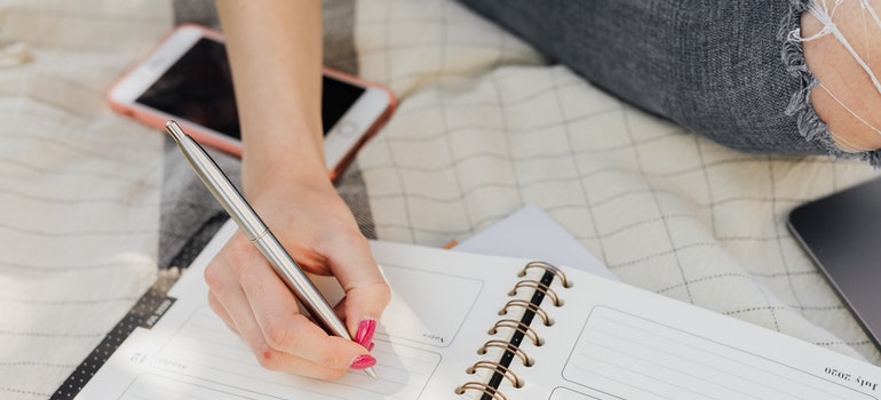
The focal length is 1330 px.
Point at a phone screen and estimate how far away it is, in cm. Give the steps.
Position in the image: (217, 95)
Opposite edges: (151, 86), (352, 102)
Apparent span = √((352 − 151)² + (102 − 86)²) = 202 px
Actual span ≈ 10.9 cm
Distance from the camera = focal length × actual span / apparent span = 1330 × 10.9 / 202 = 71.8 cm
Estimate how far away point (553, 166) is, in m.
0.657
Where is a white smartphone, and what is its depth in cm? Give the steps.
Position in the image: (213, 102)
Opposite edges: (121, 77), (385, 120)
Apparent span = √((385 − 121)² + (120 − 77)²) = 267 px
Actual span ≈ 14.3 cm
Distance from the camera = focal length × actual span / apparent span = 1330 × 14.3 / 267 = 71.2 cm
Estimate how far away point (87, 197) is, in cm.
65.7
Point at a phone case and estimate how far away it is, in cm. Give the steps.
Position in the image: (232, 143)
Opposite edges: (106, 95), (383, 122)
Apparent span = √((383 − 106)² + (122 − 95)²) = 278 px
Actual span ≈ 14.6 cm
Distance from the camera = focal length × actual span / apparent span = 1330 × 14.6 / 278 = 69.8 cm
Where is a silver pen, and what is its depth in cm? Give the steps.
Position in the image: (259, 233)
Opposite edges: (169, 121), (375, 377)
Apparent span = √((375 − 169)² + (377 − 121)²) = 329 px
Actual span ≈ 13.0 cm
Distance from the camera = focal length × actual span / apparent span = 1330 × 13.0 / 329 = 52.6 cm
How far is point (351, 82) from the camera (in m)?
0.718
